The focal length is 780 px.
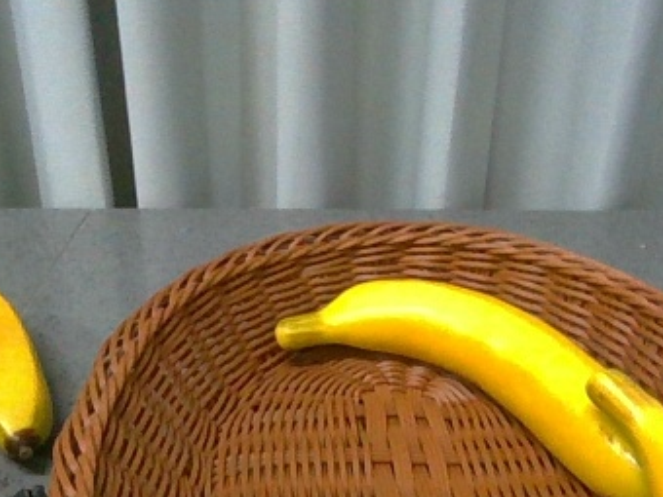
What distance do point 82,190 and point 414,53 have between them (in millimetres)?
282

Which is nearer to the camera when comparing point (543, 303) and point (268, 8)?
point (543, 303)

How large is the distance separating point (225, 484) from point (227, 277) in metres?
0.103

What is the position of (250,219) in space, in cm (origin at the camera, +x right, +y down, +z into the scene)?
(-6.3, -2.2, 60.3)

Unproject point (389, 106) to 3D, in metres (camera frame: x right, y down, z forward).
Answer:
(0.045, -0.113, 0.641)

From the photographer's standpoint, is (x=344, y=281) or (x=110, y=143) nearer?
(x=344, y=281)

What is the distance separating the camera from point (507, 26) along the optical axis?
0.614 meters

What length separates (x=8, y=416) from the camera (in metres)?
0.316

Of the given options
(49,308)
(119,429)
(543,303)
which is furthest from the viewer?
(49,308)

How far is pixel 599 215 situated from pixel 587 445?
0.363m

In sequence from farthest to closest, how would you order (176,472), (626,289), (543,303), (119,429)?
1. (543,303)
2. (626,289)
3. (176,472)
4. (119,429)

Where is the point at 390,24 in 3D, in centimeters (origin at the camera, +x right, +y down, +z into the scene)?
(4.4, -16.9, 61.3)

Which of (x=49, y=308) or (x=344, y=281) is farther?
(x=49, y=308)

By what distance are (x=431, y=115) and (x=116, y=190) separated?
0.259 metres

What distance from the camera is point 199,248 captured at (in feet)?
1.800

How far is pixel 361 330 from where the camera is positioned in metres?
0.377

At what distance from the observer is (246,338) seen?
14.71 inches

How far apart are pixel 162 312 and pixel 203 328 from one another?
0.094ft

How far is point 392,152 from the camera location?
65.5 centimetres

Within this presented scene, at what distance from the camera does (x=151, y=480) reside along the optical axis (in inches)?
10.69

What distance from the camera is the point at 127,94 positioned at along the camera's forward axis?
1.937 feet

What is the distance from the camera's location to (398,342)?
376mm

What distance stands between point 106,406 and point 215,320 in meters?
0.102
